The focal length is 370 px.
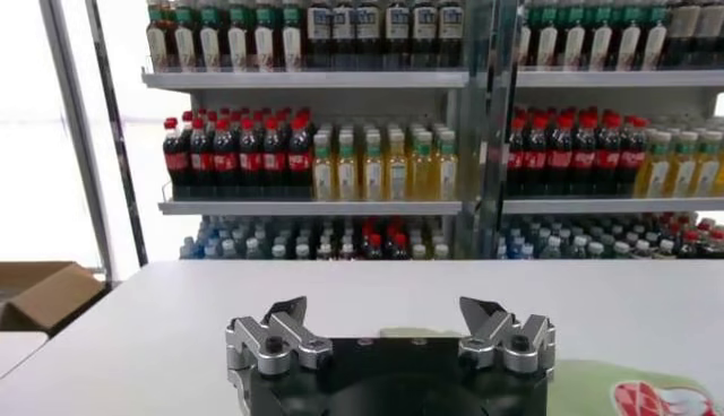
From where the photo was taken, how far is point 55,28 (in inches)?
60.11

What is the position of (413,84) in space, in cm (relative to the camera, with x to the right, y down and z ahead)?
(13.8, -34.8, 100.2)

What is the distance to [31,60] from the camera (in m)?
1.60

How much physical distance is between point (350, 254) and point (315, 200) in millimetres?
195

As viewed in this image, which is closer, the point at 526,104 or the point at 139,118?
the point at 526,104

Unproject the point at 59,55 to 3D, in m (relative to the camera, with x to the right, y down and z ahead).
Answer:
(-1.279, -0.667, 1.563)

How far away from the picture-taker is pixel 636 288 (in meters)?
0.50

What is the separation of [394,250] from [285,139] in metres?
0.46

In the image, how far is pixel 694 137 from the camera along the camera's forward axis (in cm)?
105.1

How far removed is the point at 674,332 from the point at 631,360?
8.8cm

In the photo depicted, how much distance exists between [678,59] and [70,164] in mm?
2382

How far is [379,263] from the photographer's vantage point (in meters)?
0.57

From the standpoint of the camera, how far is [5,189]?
5.870 feet

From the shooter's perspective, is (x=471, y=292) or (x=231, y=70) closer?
(x=471, y=292)

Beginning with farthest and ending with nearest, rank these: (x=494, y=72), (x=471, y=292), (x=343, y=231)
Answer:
(x=343, y=231)
(x=494, y=72)
(x=471, y=292)

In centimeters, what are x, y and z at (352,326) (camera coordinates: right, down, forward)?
(-1.1, 12.9, 42.8)

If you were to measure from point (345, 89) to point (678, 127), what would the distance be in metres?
1.07

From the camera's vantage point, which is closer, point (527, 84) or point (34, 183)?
point (527, 84)

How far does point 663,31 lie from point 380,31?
0.76 m

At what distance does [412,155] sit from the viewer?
1.08 m

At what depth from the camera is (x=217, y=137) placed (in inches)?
41.28

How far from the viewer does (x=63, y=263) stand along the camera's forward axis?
187.8 cm

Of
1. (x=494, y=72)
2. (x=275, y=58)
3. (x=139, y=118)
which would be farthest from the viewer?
(x=139, y=118)
